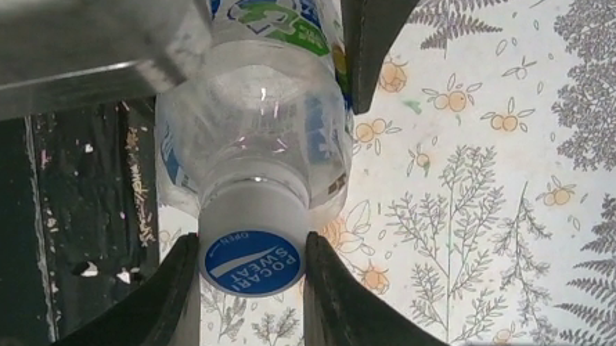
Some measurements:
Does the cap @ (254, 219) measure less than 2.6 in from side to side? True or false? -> true
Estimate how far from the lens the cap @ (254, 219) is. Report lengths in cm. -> 13.3 cm
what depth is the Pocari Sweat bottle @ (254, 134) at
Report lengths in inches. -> 6.1 in
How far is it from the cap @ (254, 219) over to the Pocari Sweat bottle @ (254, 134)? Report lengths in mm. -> 32 mm
